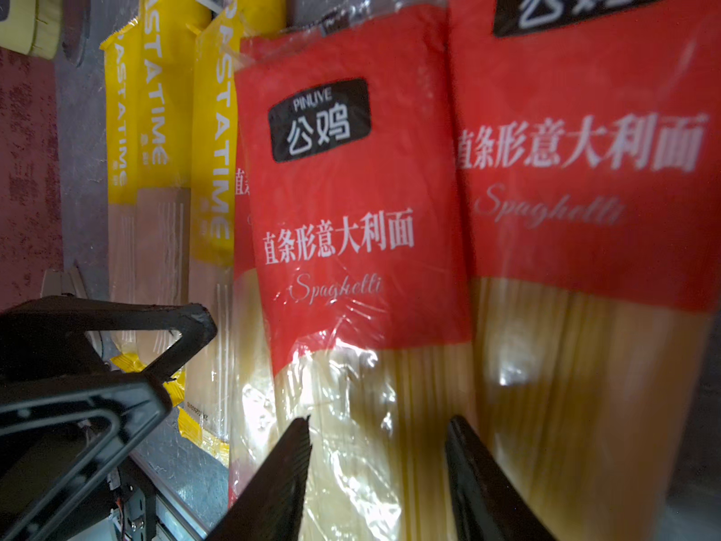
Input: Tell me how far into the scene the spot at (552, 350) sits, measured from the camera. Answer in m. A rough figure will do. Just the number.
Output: 0.08
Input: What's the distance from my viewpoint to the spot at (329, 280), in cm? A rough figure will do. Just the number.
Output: 11
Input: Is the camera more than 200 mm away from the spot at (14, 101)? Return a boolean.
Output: true
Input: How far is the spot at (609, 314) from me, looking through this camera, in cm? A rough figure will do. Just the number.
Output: 8
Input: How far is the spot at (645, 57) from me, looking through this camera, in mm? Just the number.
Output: 68
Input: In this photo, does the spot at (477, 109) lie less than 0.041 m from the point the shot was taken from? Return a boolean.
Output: false
